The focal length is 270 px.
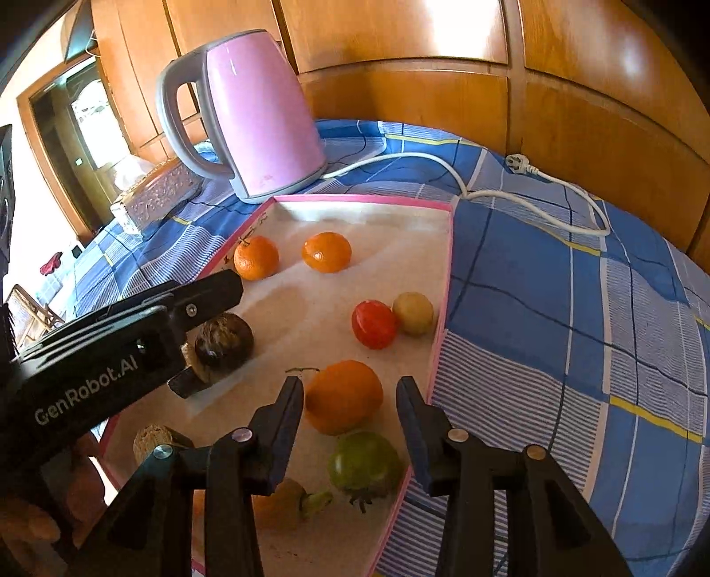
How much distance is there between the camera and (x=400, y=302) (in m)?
0.166

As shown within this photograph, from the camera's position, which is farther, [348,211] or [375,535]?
[348,211]

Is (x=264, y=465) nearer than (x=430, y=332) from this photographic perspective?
Yes

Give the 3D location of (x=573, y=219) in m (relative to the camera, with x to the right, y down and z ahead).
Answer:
(0.240, -0.097, 0.205)

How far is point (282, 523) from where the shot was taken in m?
0.095

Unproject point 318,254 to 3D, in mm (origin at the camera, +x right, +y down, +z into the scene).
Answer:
(-23, -42, 202)

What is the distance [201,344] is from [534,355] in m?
0.225

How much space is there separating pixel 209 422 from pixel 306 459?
7.1cm

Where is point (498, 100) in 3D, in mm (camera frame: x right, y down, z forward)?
(211, -295, 255)

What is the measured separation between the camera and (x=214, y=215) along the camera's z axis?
0.347 meters

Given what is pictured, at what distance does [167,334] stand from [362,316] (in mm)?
115

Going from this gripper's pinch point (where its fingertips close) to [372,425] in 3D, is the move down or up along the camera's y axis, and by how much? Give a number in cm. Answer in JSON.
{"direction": "down", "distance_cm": 2.7}

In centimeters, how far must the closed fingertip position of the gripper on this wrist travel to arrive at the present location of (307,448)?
4.7

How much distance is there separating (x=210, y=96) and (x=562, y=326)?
16.53 inches

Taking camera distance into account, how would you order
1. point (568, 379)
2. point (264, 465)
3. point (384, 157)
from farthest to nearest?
1. point (384, 157)
2. point (568, 379)
3. point (264, 465)

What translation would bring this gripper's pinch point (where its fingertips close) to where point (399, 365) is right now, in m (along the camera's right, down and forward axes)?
(0.029, -0.003, 0.031)

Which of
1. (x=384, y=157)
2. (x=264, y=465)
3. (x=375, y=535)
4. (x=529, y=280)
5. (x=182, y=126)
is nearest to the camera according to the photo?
(x=264, y=465)

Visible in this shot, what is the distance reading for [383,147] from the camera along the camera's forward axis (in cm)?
38.3

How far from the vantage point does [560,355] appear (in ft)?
0.480

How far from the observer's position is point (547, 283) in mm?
184

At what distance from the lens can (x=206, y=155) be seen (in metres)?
0.613

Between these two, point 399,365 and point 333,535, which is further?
point 399,365

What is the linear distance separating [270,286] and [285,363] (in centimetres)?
7.5

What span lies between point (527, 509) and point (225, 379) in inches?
7.18

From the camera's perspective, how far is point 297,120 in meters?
0.278

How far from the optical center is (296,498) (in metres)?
0.099

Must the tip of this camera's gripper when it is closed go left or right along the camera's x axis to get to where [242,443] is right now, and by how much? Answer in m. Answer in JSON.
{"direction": "left", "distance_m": 0.033}
